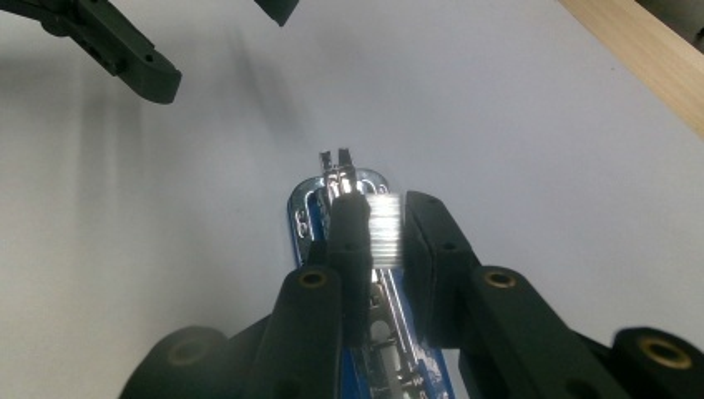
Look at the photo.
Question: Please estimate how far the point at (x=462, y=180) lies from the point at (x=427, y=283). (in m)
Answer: I'd say 0.146 m.

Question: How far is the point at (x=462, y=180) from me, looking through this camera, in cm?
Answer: 21.1 cm.

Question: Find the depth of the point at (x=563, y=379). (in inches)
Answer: About 1.8 in.

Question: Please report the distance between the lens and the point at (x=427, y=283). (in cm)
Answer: I'd say 7.6 cm.

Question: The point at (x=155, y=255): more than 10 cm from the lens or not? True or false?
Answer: true

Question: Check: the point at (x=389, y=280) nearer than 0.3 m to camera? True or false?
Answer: true

